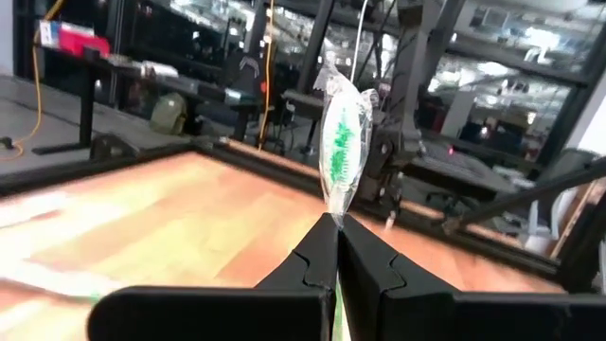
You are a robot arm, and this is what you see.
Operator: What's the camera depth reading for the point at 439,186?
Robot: 0.9 m
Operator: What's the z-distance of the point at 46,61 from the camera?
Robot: 3.7 m
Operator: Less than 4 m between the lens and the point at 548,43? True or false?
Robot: true
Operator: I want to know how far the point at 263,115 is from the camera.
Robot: 2.4 m
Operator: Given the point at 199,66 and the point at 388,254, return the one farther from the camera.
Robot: the point at 199,66
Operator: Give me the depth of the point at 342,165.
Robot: 0.1 m
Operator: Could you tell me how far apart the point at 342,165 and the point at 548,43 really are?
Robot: 3.9 m
